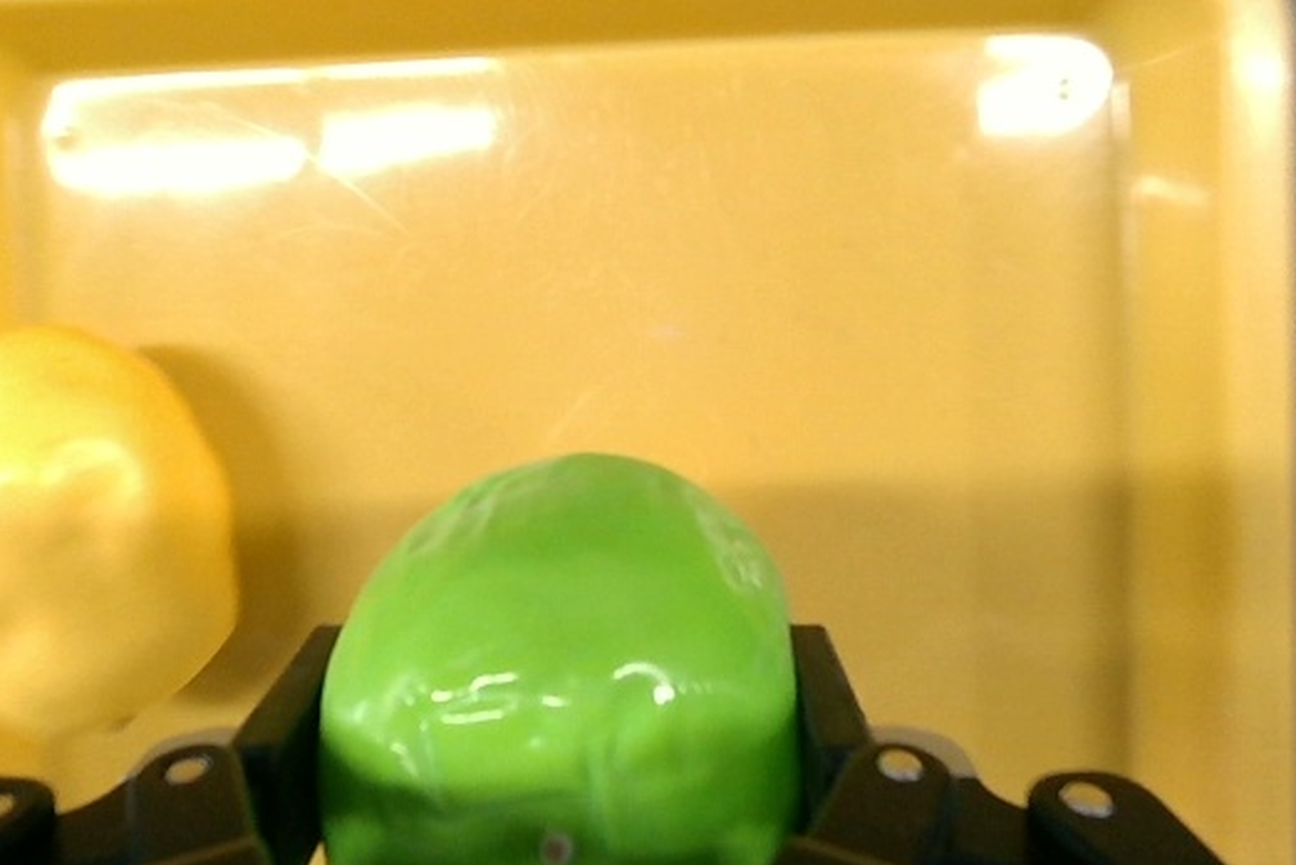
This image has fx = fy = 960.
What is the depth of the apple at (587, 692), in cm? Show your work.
Actual size ≈ 6.2 cm
Edge pixels: (323, 692), (796, 692)
Apparent size = 796 - 323 = 473 px
Distance = focal length · actual size / apparent size = 960 · 6.2 / 473 = 12.6 cm
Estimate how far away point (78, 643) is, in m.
0.202
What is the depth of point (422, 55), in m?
0.239
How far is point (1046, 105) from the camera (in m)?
0.234
